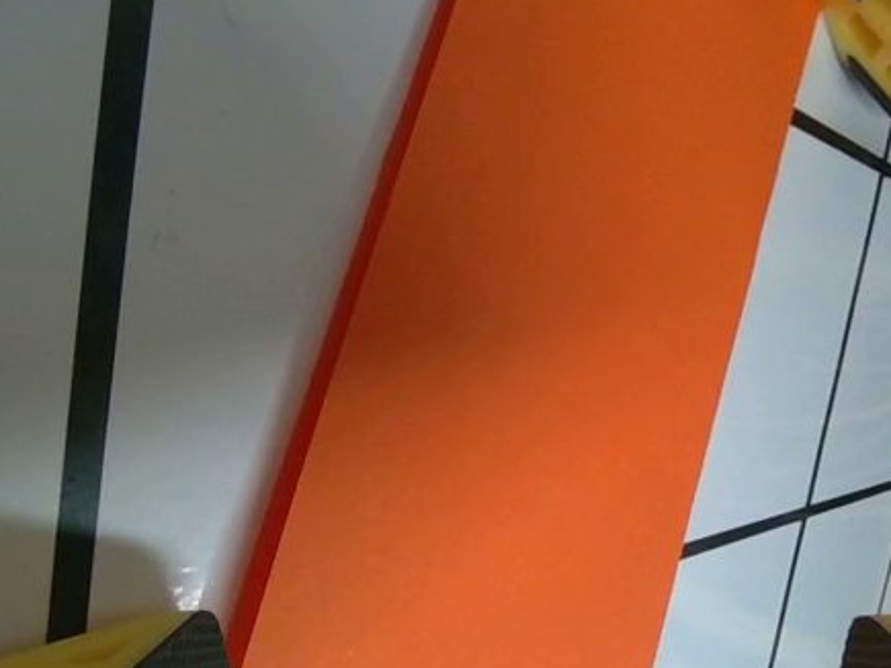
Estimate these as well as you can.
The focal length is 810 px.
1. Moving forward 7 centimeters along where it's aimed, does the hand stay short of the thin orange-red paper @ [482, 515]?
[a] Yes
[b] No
b
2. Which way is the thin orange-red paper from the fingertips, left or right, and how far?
0.8 centimeters to the left
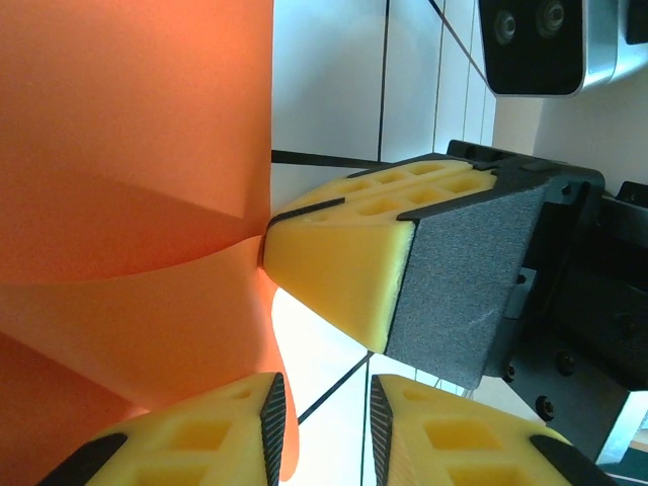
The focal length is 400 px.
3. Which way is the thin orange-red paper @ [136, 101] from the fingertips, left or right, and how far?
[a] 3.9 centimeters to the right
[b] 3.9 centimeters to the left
b
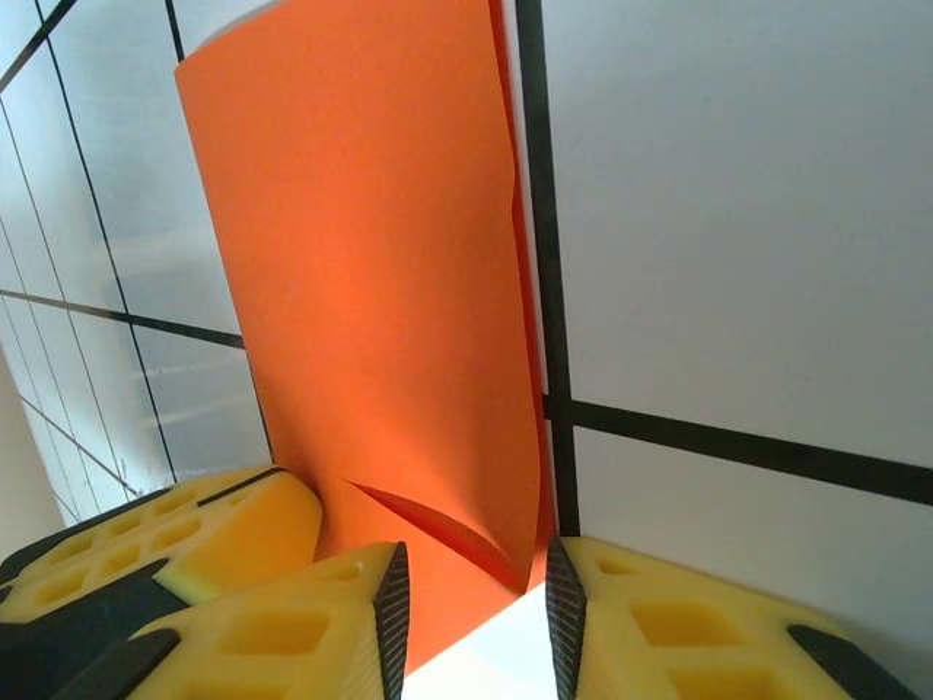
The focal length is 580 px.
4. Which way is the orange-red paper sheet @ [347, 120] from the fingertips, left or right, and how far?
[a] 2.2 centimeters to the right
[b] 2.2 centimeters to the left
b
